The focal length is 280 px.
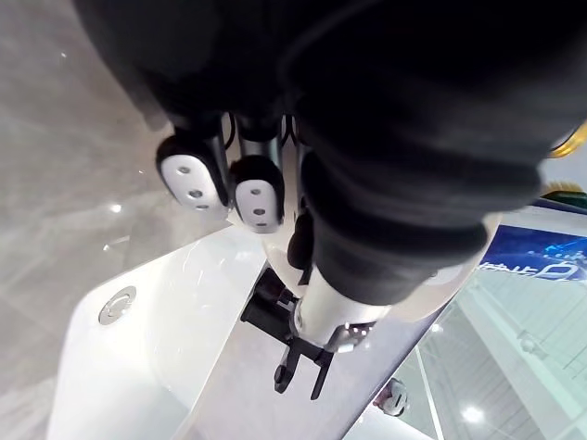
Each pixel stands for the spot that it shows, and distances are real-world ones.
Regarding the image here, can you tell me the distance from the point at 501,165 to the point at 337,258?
0.143 ft

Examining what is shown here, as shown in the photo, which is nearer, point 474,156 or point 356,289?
point 474,156

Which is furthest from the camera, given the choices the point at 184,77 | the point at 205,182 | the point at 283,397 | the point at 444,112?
the point at 283,397

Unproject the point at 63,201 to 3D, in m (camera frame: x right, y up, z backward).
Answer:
(-0.151, 0.012, -0.192)

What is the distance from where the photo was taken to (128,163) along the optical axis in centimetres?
21.7

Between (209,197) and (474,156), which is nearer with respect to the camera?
(474,156)

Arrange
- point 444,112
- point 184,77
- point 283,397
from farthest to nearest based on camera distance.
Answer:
point 283,397 → point 184,77 → point 444,112

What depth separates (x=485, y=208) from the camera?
0.063 meters

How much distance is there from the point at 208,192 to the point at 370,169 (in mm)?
73

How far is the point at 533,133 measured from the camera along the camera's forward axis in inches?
2.07

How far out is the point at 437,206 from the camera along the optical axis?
62 millimetres

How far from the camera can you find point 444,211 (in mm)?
63

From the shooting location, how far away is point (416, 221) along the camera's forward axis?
0.217 ft

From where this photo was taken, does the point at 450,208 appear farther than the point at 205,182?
No

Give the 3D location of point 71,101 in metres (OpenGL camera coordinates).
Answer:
(-0.123, 0.066, -0.164)

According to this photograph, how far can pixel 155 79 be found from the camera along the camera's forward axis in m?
0.072

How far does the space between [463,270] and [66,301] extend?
0.311m

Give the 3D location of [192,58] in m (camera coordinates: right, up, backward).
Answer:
(-0.023, 0.037, -0.068)

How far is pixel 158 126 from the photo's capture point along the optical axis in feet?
0.718

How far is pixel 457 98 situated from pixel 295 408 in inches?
29.54

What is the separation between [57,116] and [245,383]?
659mm

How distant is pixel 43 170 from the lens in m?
0.172
